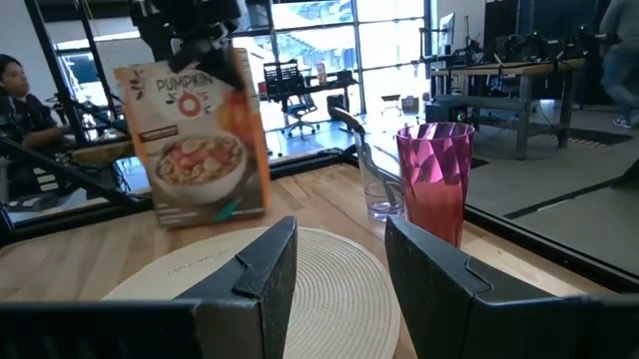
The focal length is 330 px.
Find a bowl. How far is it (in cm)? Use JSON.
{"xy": [198, 193], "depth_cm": 56.1}
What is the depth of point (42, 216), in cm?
68.7
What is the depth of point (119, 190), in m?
0.67
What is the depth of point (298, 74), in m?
4.40
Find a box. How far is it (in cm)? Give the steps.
Position in the image: (194, 119)
Edge pixels: (136, 150), (262, 130)
Size in pixels = √((262 - 136)² + (150 - 130)²) = 128 px
Physical size ≈ 20.5 cm
Distance from the camera = focal length × physical size / size in pixels = 330 × 20.5 / 128 = 52.9 cm
